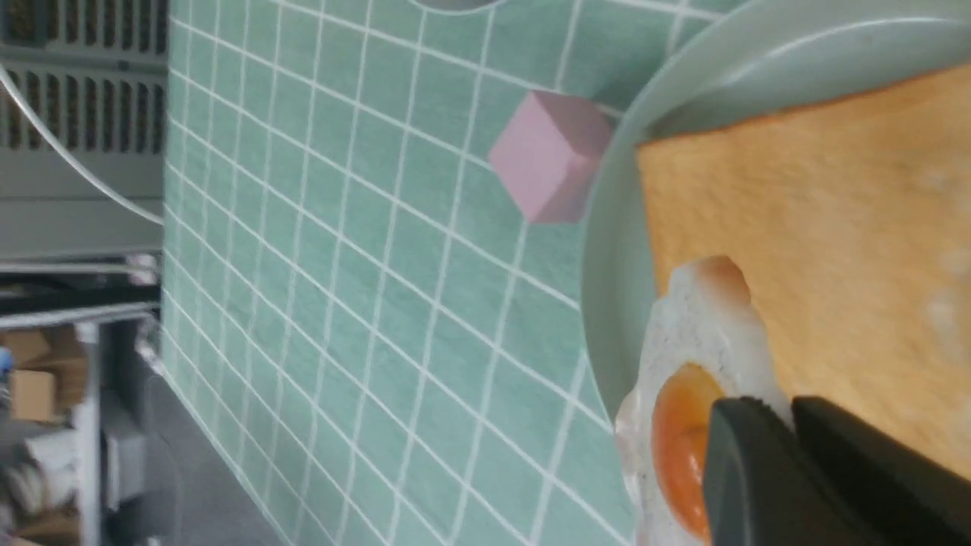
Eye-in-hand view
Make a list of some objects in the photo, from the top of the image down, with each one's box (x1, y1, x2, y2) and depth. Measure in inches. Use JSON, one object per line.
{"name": "light green plate", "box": [582, 0, 971, 418], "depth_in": 8.6}
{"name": "brown bread slice", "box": [637, 65, 971, 479], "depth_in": 7.5}
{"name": "pink cube", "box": [489, 91, 612, 223], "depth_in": 9.7}
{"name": "cardboard box", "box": [0, 325, 88, 422], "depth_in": 90.1}

